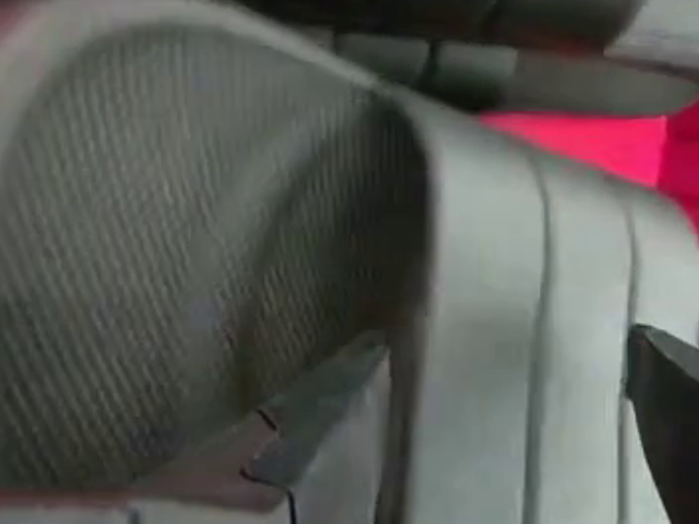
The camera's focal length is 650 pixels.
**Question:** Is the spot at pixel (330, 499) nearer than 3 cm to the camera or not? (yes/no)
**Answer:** no

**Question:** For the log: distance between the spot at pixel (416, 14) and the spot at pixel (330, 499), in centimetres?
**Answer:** 9.0 cm

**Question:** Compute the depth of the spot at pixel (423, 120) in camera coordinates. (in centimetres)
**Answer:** 11.0 cm

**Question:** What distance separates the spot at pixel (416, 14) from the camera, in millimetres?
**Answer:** 121 mm

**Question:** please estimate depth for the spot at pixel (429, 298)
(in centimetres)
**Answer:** 10.3 cm

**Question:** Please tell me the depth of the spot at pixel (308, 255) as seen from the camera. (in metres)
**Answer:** 0.111 m

